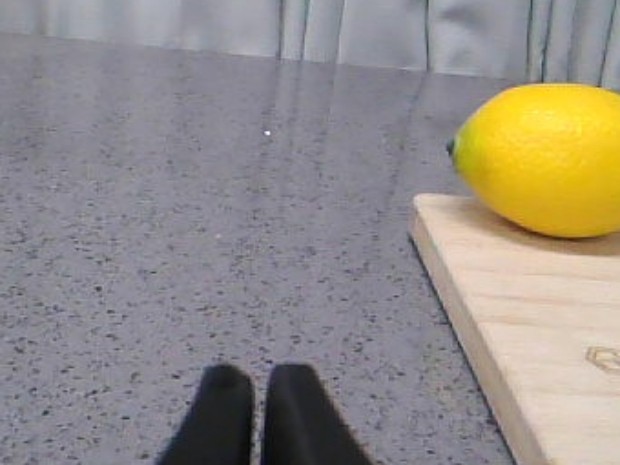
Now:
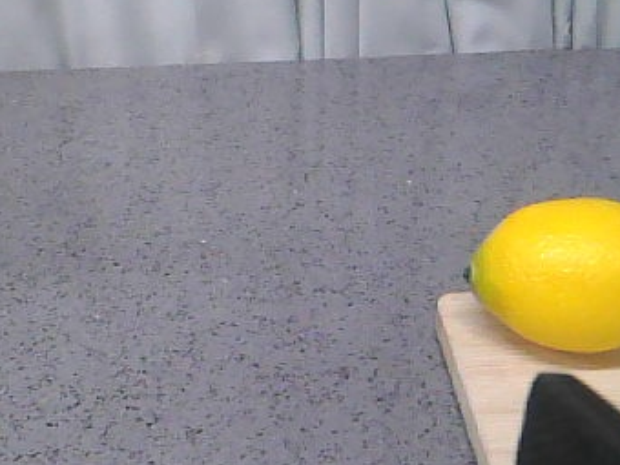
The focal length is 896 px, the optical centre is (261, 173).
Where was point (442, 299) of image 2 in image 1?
[418, 197]
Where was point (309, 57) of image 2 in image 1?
[287, 56]
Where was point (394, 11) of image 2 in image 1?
[377, 20]
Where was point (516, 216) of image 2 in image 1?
[507, 94]
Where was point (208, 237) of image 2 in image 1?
[176, 151]
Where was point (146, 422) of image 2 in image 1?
[97, 260]
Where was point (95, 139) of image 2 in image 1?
[67, 79]
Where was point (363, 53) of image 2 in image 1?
[342, 60]
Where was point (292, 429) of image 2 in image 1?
[253, 281]
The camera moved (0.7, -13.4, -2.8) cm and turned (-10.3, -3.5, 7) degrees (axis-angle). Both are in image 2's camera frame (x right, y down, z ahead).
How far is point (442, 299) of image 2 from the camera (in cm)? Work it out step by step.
In image 1: (418, 197)
Lens distortion: small
Corrected for the turn = (418, 197) rotated by (10.3, 3.5, -7) degrees = (469, 11)
Parallax in y = 11 - 299 = -288 px
Pixels from centre = 11 - 173 = -162 px
Depth = (focal length * move down - pixels from centre * move ahead) / parallax = (896 * (-13.4) - (-162) * (-2.8)) / (-288) = (-12006.4 - 453.6) / (-288) = -12460 / (-288) = 43.3 cm
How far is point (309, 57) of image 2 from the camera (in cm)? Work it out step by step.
In image 1: (287, 56)
Lens distortion: small
Corrected for the turn = (287, 56) rotated by (10.3, 3.5, -7) degrees = (319, -120)
Parallax in y = -120 - 57 = -177 px
Pixels from centre = -120 - 173 = -293 px
Depth = (focal length * move down - pixels from centre * move ahead) / parallax = (896 * (-13.4) - (-293) * (-2.8)) / (-177) = (-12006.4 - 820.4) / (-177) = -12826.8 / (-177) = 72.5 cm
